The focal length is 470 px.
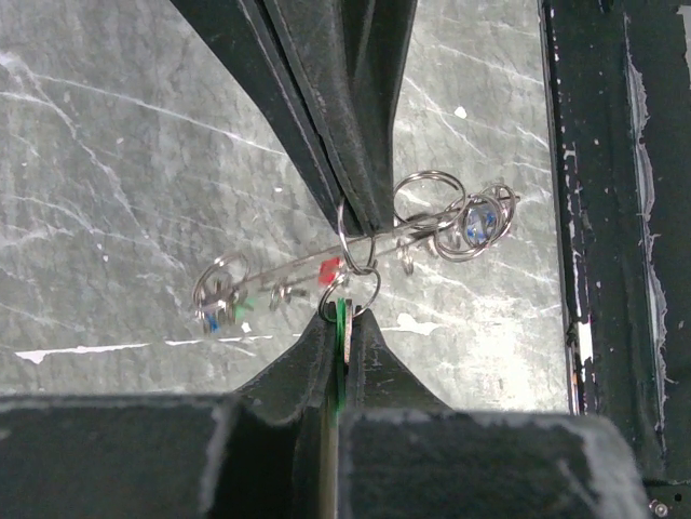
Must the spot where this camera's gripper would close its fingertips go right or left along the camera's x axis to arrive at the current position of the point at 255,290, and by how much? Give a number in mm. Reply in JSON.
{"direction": "left", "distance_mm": 72}

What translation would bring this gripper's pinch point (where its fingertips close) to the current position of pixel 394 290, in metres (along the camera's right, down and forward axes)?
(0.038, 0.006, 0.222)

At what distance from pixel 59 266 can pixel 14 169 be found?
0.09m

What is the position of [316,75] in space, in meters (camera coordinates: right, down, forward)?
(-0.006, -0.037, 0.095)

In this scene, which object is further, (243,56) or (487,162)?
(487,162)

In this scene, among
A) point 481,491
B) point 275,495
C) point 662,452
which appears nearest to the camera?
point 481,491

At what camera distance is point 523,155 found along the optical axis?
1.238 ft

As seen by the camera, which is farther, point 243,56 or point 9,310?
point 9,310

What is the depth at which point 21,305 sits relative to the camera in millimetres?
371

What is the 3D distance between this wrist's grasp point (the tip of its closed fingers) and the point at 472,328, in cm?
24.6

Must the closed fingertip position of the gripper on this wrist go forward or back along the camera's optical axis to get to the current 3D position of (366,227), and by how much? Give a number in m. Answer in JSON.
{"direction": "back", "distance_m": 0.030}

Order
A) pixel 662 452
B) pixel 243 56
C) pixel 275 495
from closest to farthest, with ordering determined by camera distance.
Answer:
pixel 275 495 → pixel 243 56 → pixel 662 452

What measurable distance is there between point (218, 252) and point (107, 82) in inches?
6.41

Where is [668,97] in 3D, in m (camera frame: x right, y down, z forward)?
(0.272, -0.136, 0.375)

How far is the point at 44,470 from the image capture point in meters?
0.03

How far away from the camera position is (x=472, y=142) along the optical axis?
0.38m

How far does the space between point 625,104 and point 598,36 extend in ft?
0.20

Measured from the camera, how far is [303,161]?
11.2 cm

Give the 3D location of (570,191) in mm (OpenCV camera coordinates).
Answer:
(187, -56, 376)

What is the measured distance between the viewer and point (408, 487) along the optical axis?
30 millimetres

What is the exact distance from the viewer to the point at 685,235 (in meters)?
0.37

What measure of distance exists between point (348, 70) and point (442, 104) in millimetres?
304

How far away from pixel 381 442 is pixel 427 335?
13.66 inches

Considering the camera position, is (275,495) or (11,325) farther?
(11,325)

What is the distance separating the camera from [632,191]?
374 millimetres

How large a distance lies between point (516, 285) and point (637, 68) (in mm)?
210

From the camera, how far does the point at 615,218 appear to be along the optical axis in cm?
37.4
